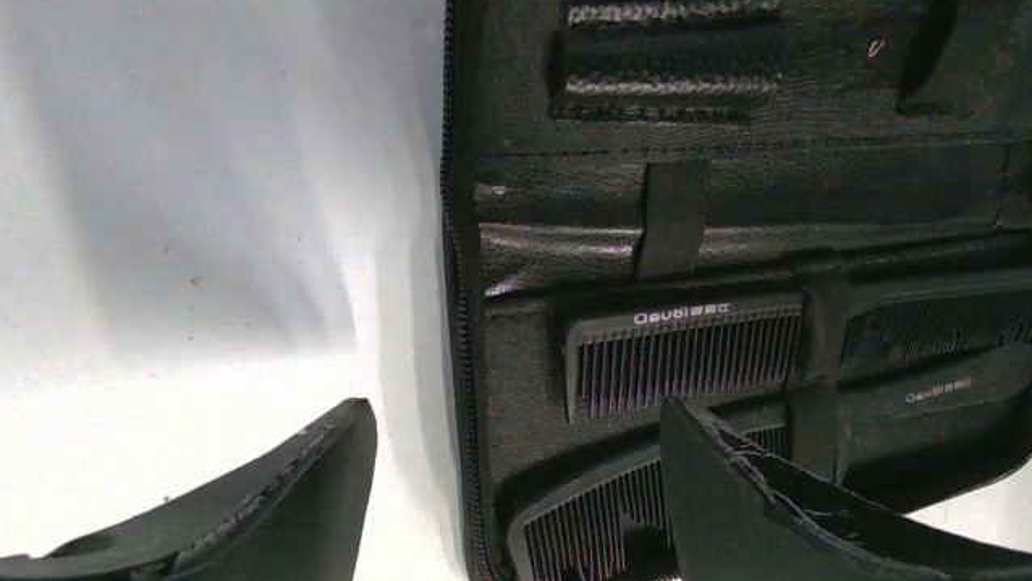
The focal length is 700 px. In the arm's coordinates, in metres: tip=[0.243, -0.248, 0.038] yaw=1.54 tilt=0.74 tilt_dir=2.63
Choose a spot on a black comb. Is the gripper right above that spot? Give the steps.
Black comb: at (701, 348)
Spot straight below the gripper: (485, 393)
Error right in the image ≈ 0.063 m
Error up in the image ≈ 0.004 m
Image right, in the arm's axes = (cos(yaw), sin(yaw)) = (cos(1.54), sin(1.54)) = (0.031, 1.000)
Image up, in the arm's axes = (-sin(yaw), cos(yaw)) = (-1.000, 0.031)
Move = error right · image right + error up · image up = 0.063 · (0.031, 1.000) + 0.004 · (-1.000, 0.031) = (-0.002, 0.063) m
New position = tip + move = (0.243, -0.248) + (-0.002, 0.063) = (0.241, -0.185) m
Length of the move = √((-0.002)² + 0.063²) = 0.063 m
Lined up (within 0.02 m)? 0.063 ≥ 0.02, so no
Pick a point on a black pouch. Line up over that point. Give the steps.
Black pouch: at (777, 127)
Spot straight below the gripper: (485, 393)
Error right in the image ≈ 0.077 m
Error up in the image ≈ 0.062 m
Image right, in the arm's axes = (cos(yaw), sin(yaw)) = (cos(1.54), sin(1.54)) = (0.031, 1.000)
Image up, in the arm's axes = (-sin(yaw), cos(yaw)) = (-1.000, 0.031)
Move = error right · image right + error up · image up = 0.077 · (0.031, 1.000) + 0.062 · (-1.000, 0.031) = (-0.060, 0.079) m
New position = tip + move = (0.243, -0.248) + (-0.060, 0.079) = (0.183, -0.169) m
Length of the move = √((-0.060)² + 0.079²) = 0.099 m
Lined up before the move (within 0.02 m)? 0.099 ≥ 0.02, so no
